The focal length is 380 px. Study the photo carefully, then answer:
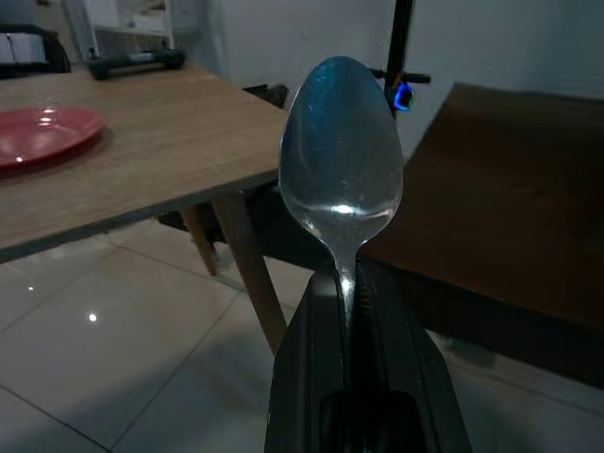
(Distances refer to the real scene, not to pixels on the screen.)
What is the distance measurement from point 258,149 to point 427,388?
18.00 inches

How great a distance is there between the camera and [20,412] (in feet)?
2.908

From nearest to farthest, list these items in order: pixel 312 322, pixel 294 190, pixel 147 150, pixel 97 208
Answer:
pixel 312 322
pixel 294 190
pixel 97 208
pixel 147 150

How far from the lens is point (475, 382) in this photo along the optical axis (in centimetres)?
90.7

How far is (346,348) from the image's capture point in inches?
2.83

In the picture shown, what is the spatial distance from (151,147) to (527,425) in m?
0.936

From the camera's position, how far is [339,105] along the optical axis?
12.5cm

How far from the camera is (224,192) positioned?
1.432ft

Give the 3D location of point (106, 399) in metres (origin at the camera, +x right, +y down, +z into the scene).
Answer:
(-0.471, 0.444, 0.905)

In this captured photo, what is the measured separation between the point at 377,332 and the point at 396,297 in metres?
0.012

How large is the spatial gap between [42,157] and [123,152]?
9.1cm

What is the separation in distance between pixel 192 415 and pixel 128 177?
2.171 feet

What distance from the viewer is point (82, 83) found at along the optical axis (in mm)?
843

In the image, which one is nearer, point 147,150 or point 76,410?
point 147,150

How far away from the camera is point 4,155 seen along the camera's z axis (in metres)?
0.469

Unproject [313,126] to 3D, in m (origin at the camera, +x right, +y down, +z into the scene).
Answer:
(0.003, -0.029, 0.125)

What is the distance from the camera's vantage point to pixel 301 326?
78 mm

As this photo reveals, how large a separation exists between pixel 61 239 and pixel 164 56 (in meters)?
0.624

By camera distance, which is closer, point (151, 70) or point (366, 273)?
point (366, 273)

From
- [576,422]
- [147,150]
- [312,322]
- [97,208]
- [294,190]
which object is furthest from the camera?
[576,422]

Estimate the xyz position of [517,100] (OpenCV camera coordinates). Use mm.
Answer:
(491, -260, 878)

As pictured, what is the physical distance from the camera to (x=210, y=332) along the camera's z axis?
41.56 inches

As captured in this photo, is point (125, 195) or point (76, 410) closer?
point (125, 195)
